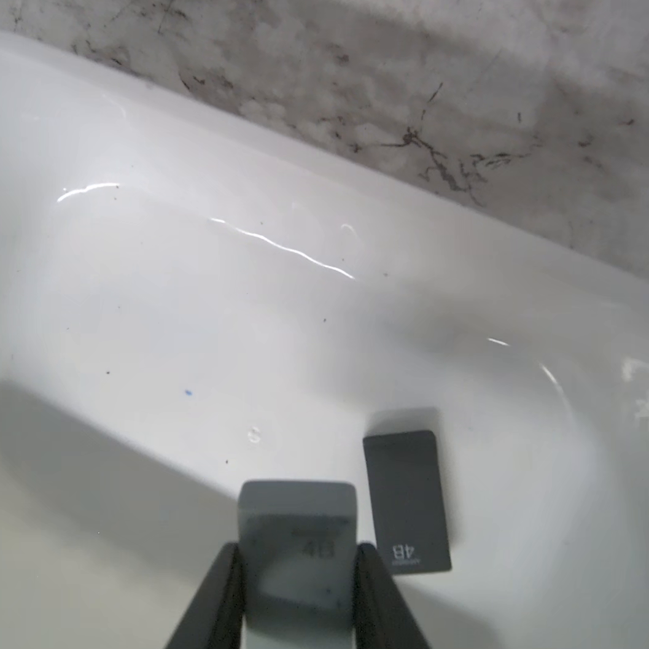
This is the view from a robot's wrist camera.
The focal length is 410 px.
The true length of the black eraser located at (404, 454), not its pixel size, is 4.7 cm.
From the image, the width of the black eraser located at (404, 454) is estimated at 2.5 cm.
The camera sees the black eraser located at (404, 454) at a depth of 14.1 cm.
